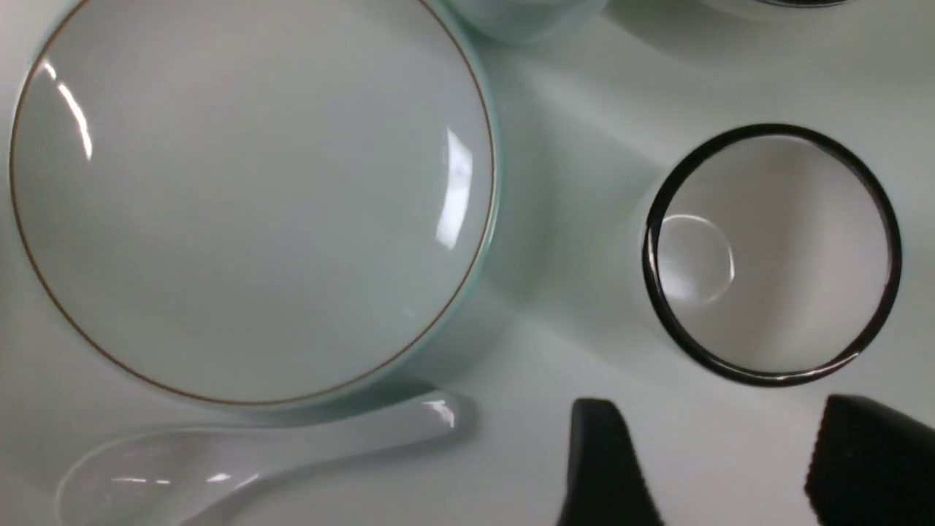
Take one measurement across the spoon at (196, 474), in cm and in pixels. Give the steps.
Real span ≈ 13.9 cm
Edges: (57, 495), (410, 444)
Span in the image = √((410 − 57)² + (495 − 444)²) = 357 px
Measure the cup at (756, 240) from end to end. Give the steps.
Real span ≈ 7.7 cm
Edges: (676, 166), (867, 344)
Span in the image = √((867 − 676)² + (344 − 166)²) = 261 px
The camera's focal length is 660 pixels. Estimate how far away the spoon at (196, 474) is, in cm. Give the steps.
Depth = focal length × real span / span in the image = 660 × 13.9 / 357 = 25.7 cm
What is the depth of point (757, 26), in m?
0.274
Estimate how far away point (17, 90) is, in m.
0.264
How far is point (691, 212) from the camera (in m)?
0.266
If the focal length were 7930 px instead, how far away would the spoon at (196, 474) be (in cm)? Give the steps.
Depth = focal length × real span / span in the image = 7930 × 13.9 / 357 = 308.8 cm
